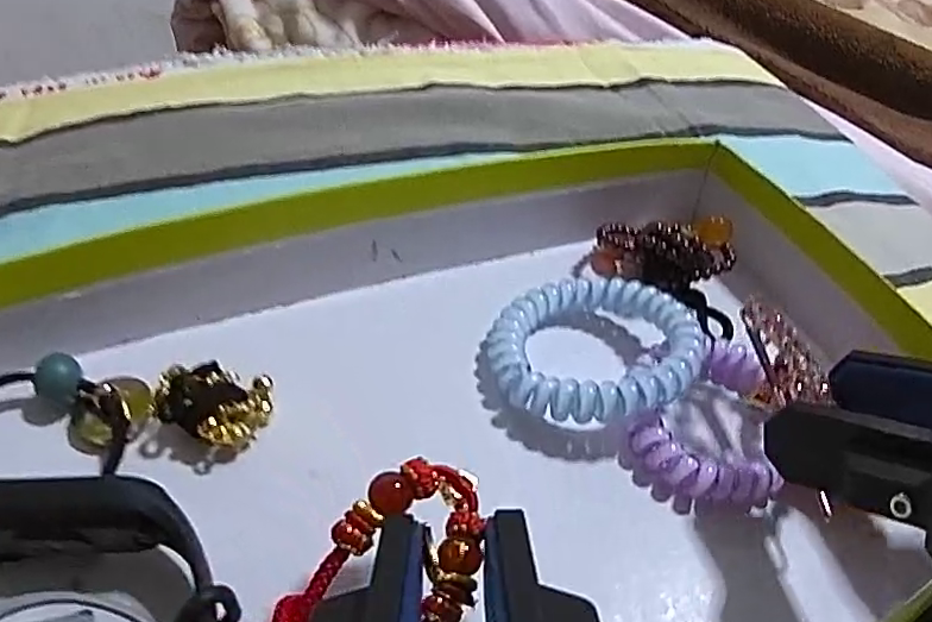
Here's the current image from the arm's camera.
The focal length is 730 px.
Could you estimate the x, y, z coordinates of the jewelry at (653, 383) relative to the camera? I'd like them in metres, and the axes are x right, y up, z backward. (0.049, -0.009, -0.170)
